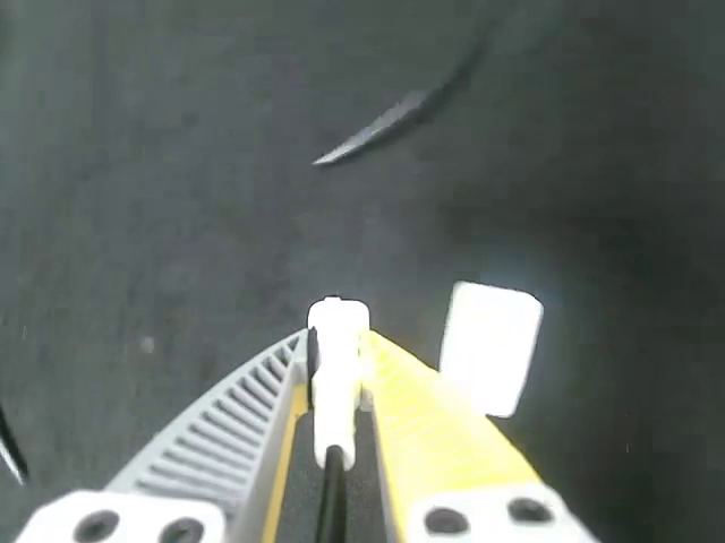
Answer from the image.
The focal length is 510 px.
At what distance from the camera does pixel [222, 395] appear? Roughly is fine.
About 4 inches.

Please give distance of pixel [673, 63] from pixel [247, 395]. Roughly is fine.
About 9 inches.

If I'm looking through this camera, how far away is pixel [673, 63]? Roughly is fine.
About 8 inches.

Find the real distance, not the image one, between pixel [87, 303] and pixel [222, 395]. Roughly is fine.
About 6 inches.

I'm trying to figure out if pixel [247, 395] or pixel [440, 503] is closer to the camera. Which?
Pixel [440, 503].

Estimate depth: pixel [87, 303]. Roughly is fine.
About 9 inches.

Determine whether pixel [559, 123] is positioned at a distance of less than 12 inches from the camera.
Yes.

